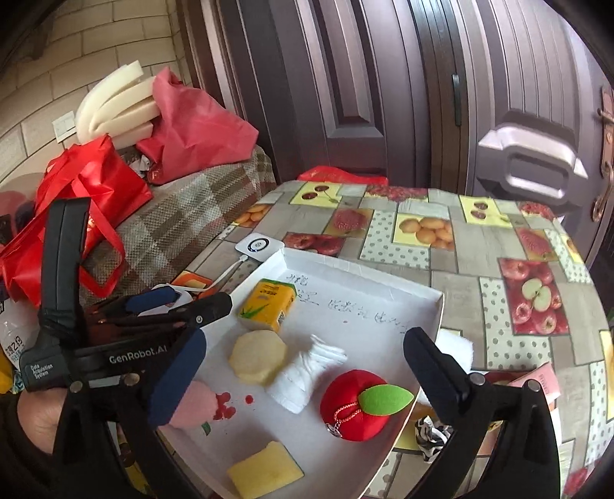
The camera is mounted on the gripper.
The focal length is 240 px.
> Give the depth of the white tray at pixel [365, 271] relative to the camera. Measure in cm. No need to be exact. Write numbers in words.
Thirty-one centimetres.
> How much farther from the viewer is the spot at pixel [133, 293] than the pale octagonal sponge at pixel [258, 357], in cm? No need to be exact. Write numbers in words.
Twenty centimetres.
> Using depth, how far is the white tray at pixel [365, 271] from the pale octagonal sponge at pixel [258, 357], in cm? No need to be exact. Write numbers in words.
Seventeen centimetres.
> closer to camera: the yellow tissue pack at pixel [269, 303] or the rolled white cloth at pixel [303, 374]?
The rolled white cloth.
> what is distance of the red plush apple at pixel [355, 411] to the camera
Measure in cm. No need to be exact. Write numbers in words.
Seventeen centimetres.
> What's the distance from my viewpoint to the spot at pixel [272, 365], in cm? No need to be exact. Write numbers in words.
Twenty-four centimetres.
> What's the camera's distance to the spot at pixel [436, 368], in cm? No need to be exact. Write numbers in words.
Seven centimetres.
